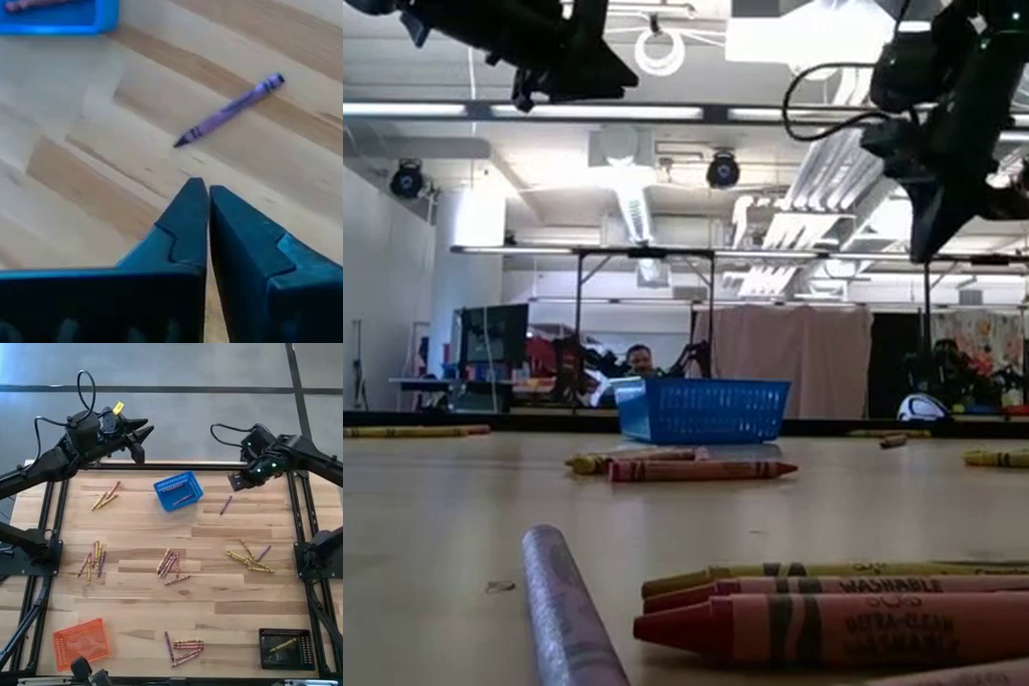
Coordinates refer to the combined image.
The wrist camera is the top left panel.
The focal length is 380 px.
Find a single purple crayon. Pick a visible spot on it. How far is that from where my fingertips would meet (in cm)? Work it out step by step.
Where the fingertips would meet: pixel (214, 198), depth ≈ 10.9 cm
Single purple crayon: pixel (230, 108), depth ≈ 27.6 cm
Forward = object depth - fingertip depth = 27.6 - 10.9 = 16.7 cm
Right of the fingertips ≈ 2.8 cm
Down from the fingertips ≈ -3.6 cm
Total distance = sqrt(forward^2 + right^2 + down^2) = sqrt(16.7^2 + 2.8^2 + (-3.6)^2) = 17.3 cm
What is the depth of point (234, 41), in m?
0.272
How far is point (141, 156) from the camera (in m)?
0.296
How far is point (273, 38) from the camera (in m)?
0.265
